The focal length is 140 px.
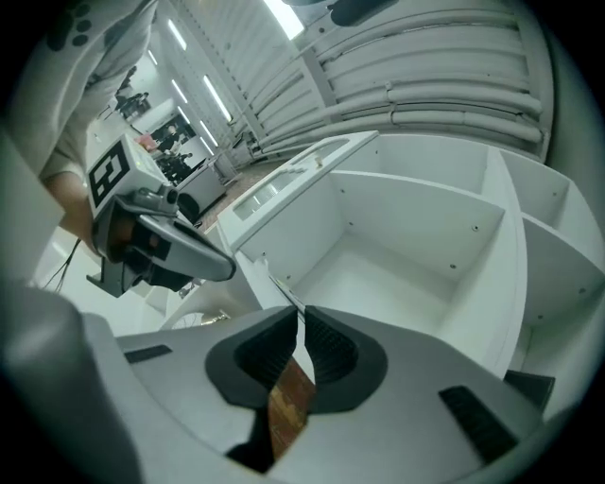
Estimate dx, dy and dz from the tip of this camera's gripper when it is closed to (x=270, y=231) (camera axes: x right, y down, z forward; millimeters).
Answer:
(-61, -68, 214)

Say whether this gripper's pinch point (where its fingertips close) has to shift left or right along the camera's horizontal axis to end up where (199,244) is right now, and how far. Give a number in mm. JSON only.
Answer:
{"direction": "left", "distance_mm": 84}

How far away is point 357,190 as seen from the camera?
33.8 centimetres

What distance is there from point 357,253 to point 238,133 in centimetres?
431.8

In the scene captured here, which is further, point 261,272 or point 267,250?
point 267,250

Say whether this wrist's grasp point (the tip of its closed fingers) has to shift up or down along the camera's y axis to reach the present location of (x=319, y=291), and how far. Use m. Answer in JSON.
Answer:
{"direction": "down", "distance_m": 0.106}

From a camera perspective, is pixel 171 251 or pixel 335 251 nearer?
pixel 171 251

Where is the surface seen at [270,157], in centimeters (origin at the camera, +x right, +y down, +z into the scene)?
(-62.7, -168.7, 272.7)

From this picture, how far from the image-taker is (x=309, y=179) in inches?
13.21

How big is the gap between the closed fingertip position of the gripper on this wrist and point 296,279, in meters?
0.34

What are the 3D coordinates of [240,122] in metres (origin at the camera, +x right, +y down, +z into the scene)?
(-1.441, -2.768, 2.717)

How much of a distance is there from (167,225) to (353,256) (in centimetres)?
44.2

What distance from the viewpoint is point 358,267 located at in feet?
1.31

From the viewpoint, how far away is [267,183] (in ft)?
1.63

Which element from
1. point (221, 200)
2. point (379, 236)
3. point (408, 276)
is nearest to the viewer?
point (408, 276)

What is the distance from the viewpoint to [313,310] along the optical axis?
9.7 cm

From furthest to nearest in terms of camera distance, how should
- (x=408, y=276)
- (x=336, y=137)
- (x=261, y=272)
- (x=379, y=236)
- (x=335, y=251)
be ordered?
1. (x=336, y=137)
2. (x=335, y=251)
3. (x=379, y=236)
4. (x=408, y=276)
5. (x=261, y=272)

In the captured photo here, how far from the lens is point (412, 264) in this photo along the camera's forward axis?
32.9 centimetres

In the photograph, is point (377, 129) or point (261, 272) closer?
point (261, 272)

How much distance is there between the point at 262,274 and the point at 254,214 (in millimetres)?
170

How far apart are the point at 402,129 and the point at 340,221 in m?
1.00

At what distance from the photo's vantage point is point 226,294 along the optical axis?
308 millimetres

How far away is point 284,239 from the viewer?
35.2cm

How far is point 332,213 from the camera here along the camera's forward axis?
1.387 feet

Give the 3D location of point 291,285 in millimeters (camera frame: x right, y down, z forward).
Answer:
(-29, 151, 434)

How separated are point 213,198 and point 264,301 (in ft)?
8.31

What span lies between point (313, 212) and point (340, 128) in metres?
1.23
